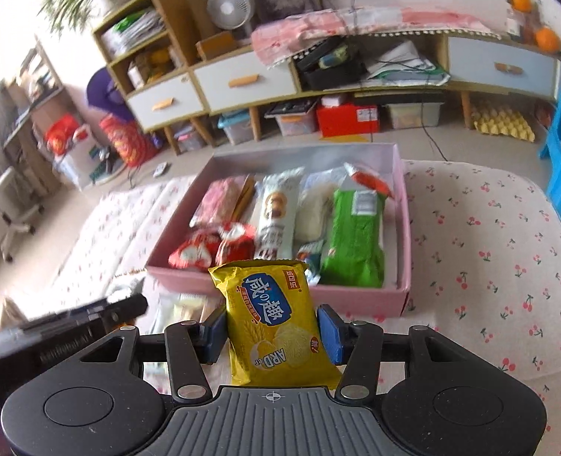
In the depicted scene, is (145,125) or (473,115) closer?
(473,115)

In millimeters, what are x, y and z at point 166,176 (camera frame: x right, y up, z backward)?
(-512, 236, -1174)

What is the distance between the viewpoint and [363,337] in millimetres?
81

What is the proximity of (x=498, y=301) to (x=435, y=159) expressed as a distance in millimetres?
736

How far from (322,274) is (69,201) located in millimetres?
1984

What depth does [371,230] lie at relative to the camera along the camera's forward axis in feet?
0.732

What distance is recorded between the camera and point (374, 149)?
30.7cm

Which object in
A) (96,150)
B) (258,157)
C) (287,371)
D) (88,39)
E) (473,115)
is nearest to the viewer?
(287,371)

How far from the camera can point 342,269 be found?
21.5 cm

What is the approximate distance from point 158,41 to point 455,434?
4.557 ft

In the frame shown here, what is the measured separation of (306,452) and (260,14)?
4.108 feet

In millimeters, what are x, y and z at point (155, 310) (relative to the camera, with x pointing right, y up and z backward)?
(-137, -89, -274)

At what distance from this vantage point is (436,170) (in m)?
0.309

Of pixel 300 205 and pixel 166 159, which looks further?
pixel 166 159

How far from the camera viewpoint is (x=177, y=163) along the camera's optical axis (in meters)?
1.226

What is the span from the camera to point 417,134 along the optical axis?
0.892 metres

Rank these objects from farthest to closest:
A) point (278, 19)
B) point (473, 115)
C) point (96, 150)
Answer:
1. point (96, 150)
2. point (278, 19)
3. point (473, 115)

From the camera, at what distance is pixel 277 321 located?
0.121 meters

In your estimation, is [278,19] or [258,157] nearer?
[258,157]

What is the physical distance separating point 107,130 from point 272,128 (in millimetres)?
898

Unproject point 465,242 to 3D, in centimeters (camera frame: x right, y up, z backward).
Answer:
(18.5, -1.2, -23.3)

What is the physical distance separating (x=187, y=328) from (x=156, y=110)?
1225 mm

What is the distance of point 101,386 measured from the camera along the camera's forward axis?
0.158ft
